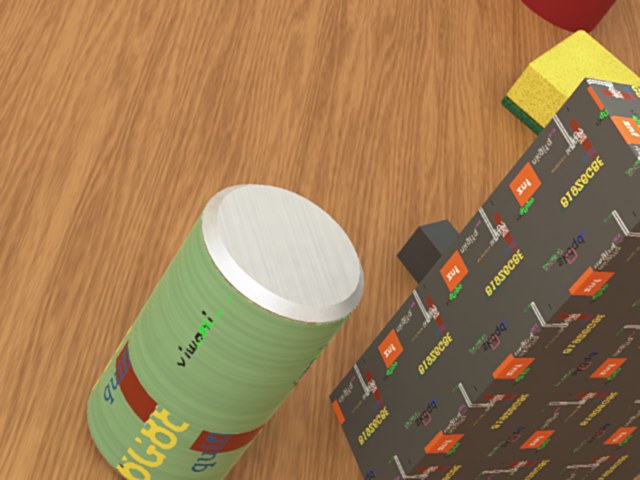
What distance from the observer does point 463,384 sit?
55.3 cm

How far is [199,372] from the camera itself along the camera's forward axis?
494mm

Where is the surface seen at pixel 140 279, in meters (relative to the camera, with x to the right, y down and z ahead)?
(-0.082, 0.018, 0.623)

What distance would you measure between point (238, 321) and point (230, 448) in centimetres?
7.4

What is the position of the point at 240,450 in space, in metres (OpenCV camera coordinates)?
(-0.031, 0.083, 0.537)

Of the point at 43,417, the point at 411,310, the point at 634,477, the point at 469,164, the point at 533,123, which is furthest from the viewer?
the point at 533,123

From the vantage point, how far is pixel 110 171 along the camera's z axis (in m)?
0.663

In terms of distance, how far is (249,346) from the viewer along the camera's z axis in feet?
1.580

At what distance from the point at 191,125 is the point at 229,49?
0.084 metres

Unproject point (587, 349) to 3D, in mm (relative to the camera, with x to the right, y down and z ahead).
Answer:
(108, 44, 547)

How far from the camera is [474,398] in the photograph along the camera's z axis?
547mm

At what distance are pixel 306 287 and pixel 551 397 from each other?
144 millimetres

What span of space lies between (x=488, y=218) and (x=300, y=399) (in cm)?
13.4

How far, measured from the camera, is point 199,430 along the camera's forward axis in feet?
1.683

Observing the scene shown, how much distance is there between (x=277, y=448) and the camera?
593 millimetres

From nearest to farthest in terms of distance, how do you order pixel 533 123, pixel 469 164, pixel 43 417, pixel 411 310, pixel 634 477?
pixel 43 417 → pixel 411 310 → pixel 634 477 → pixel 469 164 → pixel 533 123

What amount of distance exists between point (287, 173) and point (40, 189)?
0.495 feet

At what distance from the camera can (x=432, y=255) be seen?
2.331 feet

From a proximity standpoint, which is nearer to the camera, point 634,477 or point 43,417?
point 43,417

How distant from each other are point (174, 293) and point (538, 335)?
5.55 inches

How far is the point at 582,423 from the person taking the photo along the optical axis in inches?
23.75

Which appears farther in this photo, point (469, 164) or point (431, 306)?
point (469, 164)

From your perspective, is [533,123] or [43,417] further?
[533,123]
